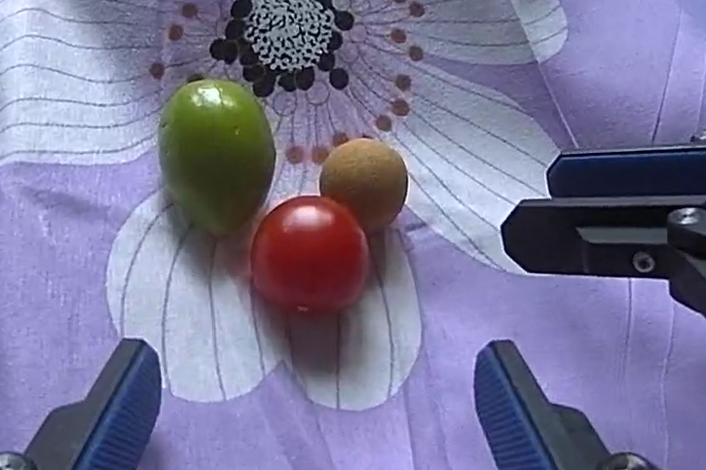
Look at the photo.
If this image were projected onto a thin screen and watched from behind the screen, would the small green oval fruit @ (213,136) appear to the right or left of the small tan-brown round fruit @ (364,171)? Right
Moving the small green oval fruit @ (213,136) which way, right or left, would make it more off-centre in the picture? Left
